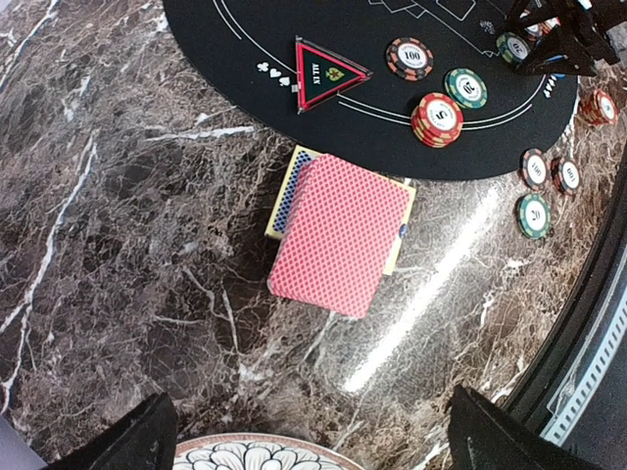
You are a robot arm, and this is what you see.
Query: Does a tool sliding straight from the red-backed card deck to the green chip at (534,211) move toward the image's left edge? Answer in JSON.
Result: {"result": "no"}
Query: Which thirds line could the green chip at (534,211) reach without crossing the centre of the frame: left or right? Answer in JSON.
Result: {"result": "right"}
